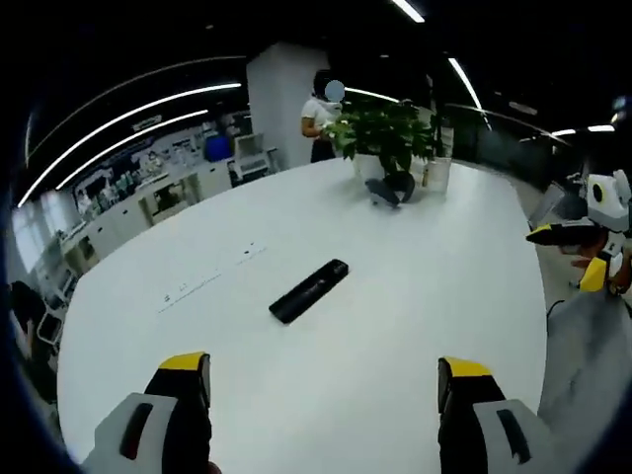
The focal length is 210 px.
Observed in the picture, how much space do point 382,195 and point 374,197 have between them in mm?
36

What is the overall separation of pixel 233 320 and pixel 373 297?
0.215 meters

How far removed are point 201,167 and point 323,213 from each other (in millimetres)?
2128

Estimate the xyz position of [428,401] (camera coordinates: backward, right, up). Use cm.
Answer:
(-16.7, 11.2, -16.4)

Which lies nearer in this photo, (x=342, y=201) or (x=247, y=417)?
(x=247, y=417)

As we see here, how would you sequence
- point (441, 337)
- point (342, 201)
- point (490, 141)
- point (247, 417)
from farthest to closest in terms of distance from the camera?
point (490, 141)
point (342, 201)
point (441, 337)
point (247, 417)

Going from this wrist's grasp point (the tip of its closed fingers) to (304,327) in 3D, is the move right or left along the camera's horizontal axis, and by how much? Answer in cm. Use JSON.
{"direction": "left", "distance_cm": 2.8}

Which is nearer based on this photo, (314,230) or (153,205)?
(314,230)

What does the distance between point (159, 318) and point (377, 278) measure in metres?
0.398

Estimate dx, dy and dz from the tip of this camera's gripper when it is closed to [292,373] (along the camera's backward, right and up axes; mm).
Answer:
(-89, -37, -91)

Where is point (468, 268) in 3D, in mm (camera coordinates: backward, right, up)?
(-341, 277, -30)

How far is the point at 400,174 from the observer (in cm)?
60.8

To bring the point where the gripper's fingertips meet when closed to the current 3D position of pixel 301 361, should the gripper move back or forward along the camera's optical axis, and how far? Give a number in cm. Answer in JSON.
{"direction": "forward", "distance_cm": 10.2}

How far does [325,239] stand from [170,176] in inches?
94.82

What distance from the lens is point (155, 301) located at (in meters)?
0.304

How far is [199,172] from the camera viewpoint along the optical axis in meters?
1.843

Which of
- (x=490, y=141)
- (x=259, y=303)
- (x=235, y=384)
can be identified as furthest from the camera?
(x=490, y=141)

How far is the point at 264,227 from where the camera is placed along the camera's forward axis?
514 mm

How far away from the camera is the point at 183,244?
479 millimetres

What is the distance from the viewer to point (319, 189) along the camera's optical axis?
2.401 feet

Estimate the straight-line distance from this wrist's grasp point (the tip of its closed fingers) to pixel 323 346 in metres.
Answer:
0.138

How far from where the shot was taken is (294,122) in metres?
2.200

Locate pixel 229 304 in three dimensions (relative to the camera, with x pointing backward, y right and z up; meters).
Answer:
(-0.306, -0.158, -0.084)

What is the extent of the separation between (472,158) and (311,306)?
4.285 m

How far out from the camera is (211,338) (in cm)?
25.1

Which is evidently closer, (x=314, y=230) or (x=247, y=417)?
(x=247, y=417)

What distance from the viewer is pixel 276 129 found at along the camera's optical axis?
7.844 feet
